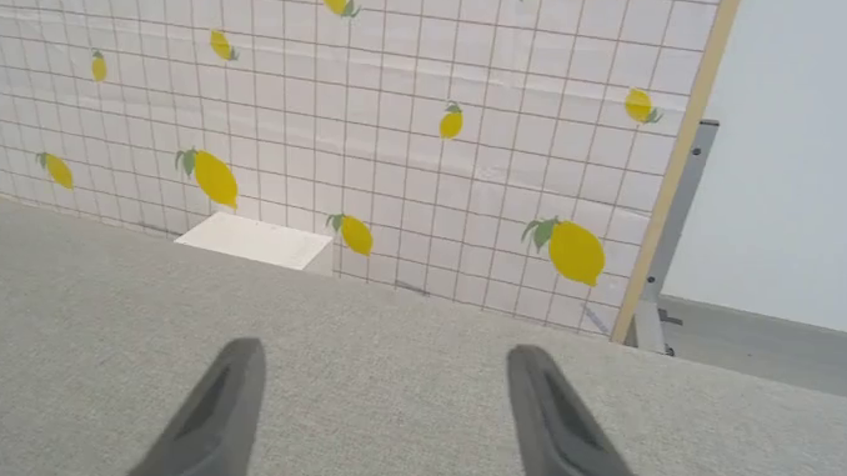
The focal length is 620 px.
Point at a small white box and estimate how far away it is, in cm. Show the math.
Location: (259, 238)
Opposite edges: (193, 226), (331, 256)
Size in pixels = sqrt((331 - 193)^2 + (256 - 226)^2) = 141 px
Real size ≈ 23.7 cm
Distance = focal length * real size / size in pixels = 620 * 23.7 / 141 = 104.2 cm
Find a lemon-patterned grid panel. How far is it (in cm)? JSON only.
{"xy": [339, 43], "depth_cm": 85.5}
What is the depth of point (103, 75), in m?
1.01
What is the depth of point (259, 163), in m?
0.99
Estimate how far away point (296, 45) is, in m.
0.88
